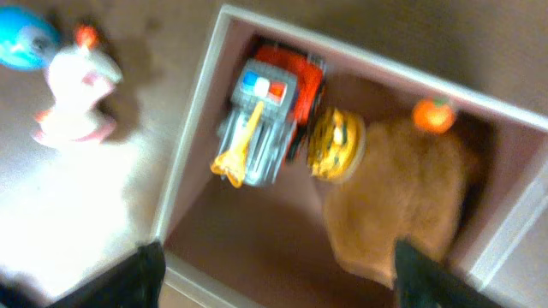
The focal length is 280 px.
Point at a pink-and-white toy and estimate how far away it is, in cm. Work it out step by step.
Position in the image: (82, 71)
Edge pixels: (72, 145), (88, 27)
Apparent size = sqrt((88 - 72)^2 + (145 - 27)^2) = 119 px
Actual size ≈ 11.5 cm
Distance = focal length * actual size / apparent size = 280 * 11.5 / 119 = 27.1 cm
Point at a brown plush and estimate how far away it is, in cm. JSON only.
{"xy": [398, 199], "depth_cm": 16.3}
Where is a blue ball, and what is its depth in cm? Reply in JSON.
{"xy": [29, 37], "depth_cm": 27.2}
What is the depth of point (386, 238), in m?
0.165
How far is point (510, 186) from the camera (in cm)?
14.5
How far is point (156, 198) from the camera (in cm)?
31.1
